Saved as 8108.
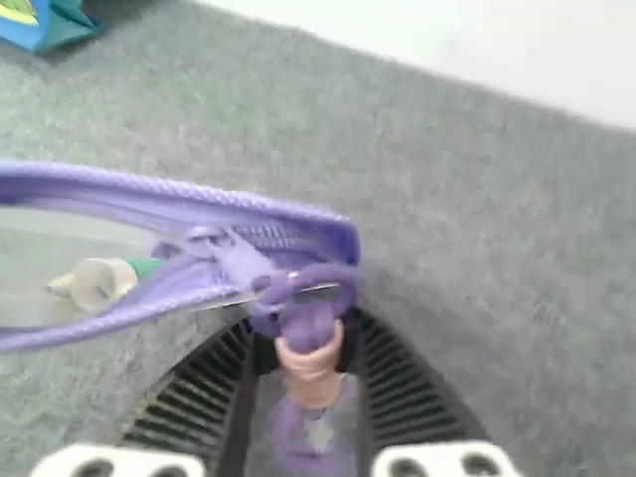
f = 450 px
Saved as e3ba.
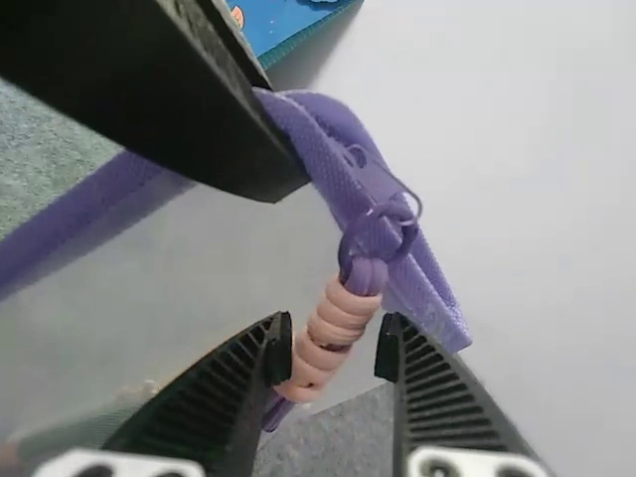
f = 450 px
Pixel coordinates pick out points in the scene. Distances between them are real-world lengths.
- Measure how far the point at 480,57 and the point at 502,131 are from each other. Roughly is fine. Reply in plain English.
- A string stretched from the point at 480,57 to the point at 502,131 would measure 84 mm.
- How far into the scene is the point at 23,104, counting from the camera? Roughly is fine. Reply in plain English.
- The range from the camera to the point at 23,104 is 417 mm.
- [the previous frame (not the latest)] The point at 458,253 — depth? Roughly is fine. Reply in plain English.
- The point at 458,253 sits 315 mm from the camera.
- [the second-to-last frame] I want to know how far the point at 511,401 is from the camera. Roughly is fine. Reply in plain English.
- The z-distance from the camera to the point at 511,401 is 256 mm.
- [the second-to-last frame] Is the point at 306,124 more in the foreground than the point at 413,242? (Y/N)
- N
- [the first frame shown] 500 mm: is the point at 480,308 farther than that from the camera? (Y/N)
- N
